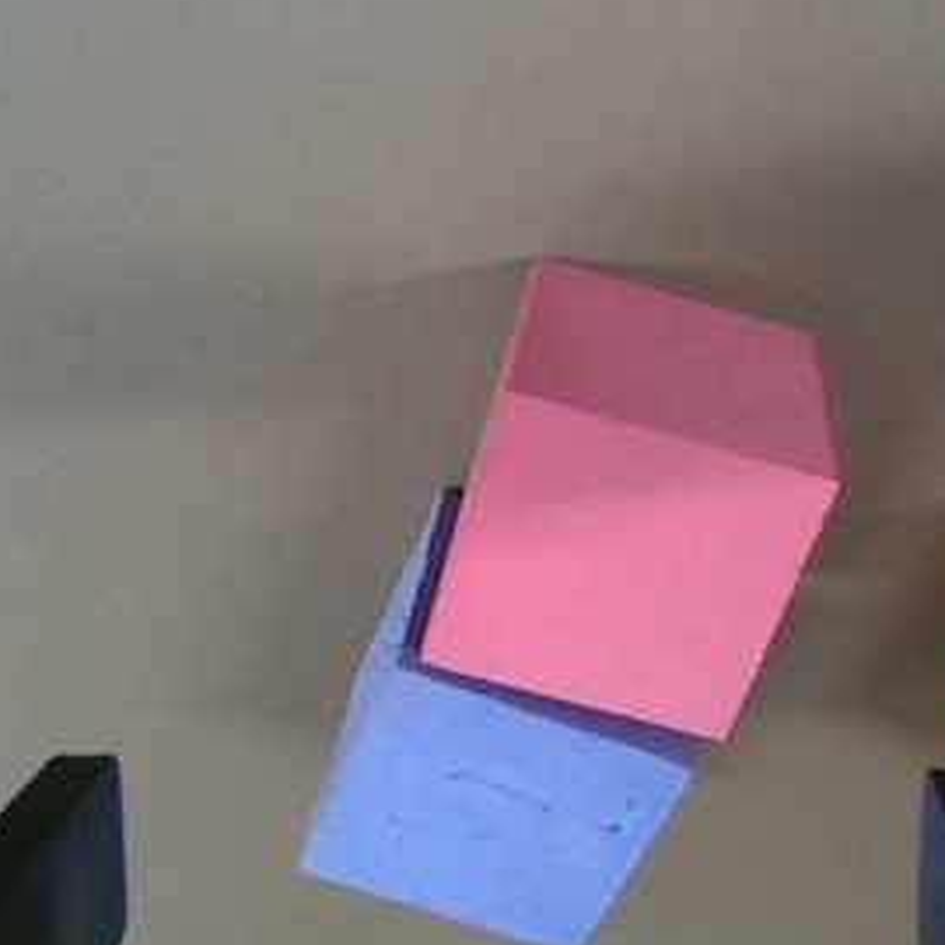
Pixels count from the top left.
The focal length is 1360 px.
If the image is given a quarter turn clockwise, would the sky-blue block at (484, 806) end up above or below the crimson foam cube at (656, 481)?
above
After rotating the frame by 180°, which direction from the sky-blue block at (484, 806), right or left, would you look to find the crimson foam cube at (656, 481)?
left
